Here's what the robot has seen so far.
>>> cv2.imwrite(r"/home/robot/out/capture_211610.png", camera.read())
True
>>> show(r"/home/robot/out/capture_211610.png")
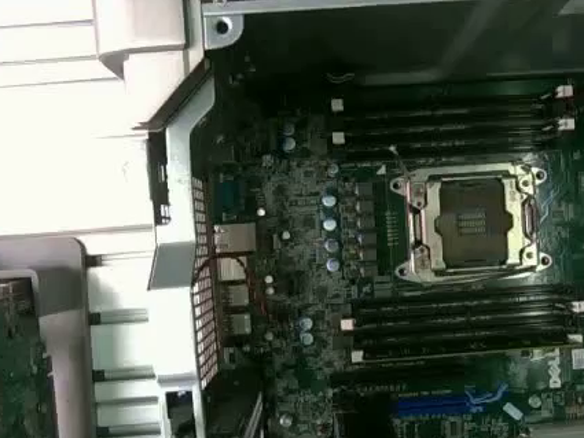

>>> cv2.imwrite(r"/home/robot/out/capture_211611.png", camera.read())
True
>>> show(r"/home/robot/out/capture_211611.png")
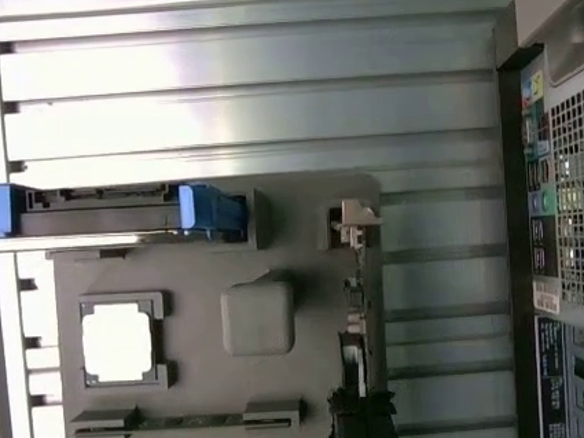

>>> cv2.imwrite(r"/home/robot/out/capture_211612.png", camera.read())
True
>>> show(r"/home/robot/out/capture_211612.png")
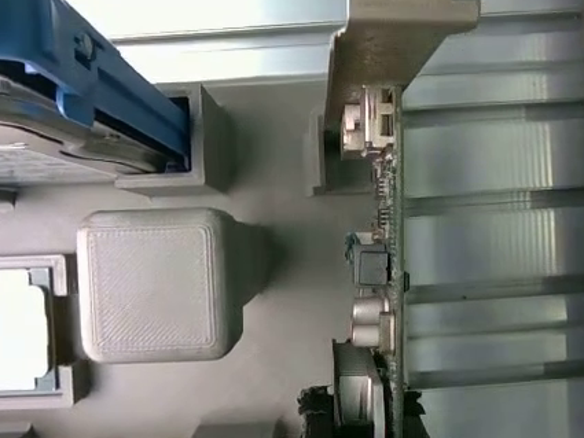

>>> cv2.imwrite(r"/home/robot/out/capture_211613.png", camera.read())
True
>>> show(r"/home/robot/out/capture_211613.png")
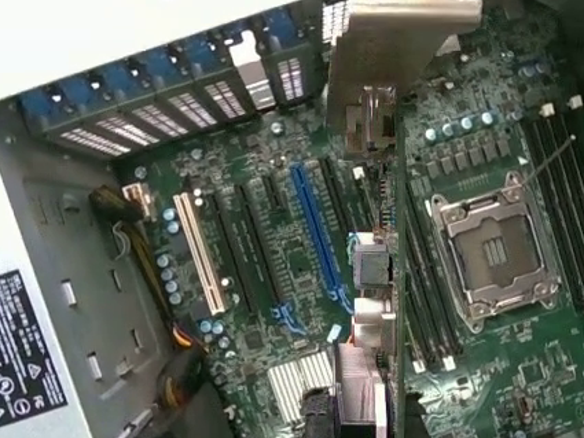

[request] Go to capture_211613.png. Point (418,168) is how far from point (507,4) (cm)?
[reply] 12.0
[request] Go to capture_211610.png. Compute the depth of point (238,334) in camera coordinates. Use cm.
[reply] 33.7
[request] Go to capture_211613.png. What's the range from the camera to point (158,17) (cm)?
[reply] 24.0
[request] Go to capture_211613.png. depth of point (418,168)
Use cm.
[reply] 37.9
